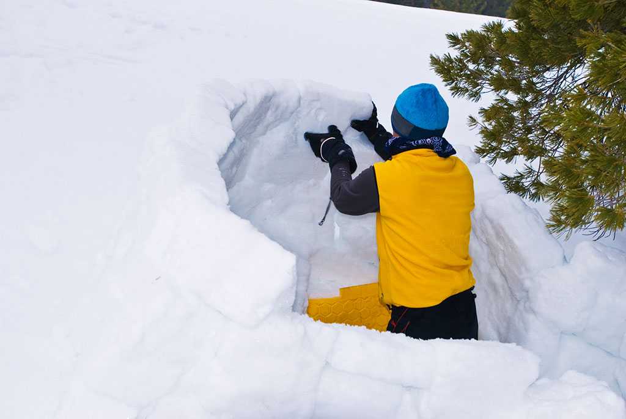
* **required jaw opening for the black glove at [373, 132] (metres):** 0.1
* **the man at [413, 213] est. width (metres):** 0.5
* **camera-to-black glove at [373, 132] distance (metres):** 3.0
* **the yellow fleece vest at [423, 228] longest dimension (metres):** 0.6
